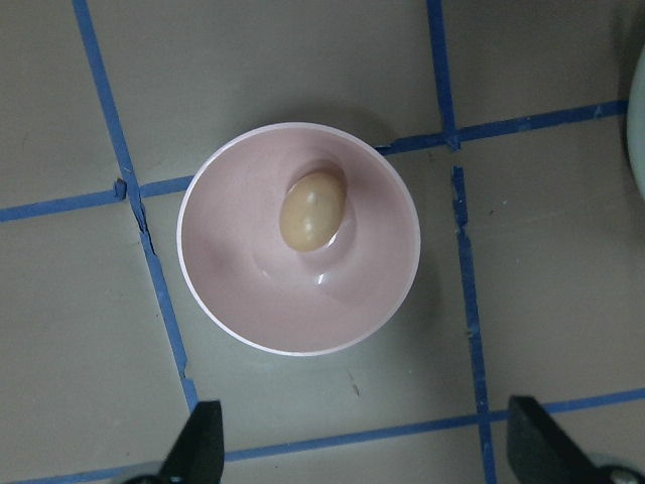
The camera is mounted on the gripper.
Determine whether the gripper fingers lie to the left or right of the egg in image coordinates.
Answer:
right
Say left or right: where is the bowl at pixel [287, 301] relative to the gripper in the picture?
Answer:
left
In this image, which way should the gripper move vertically to get closer to the egg? Answer up or down.
Answer:
up
To reach the bowl at pixel [287, 301] in this image, which way should the egg go vertically?
Answer:
down
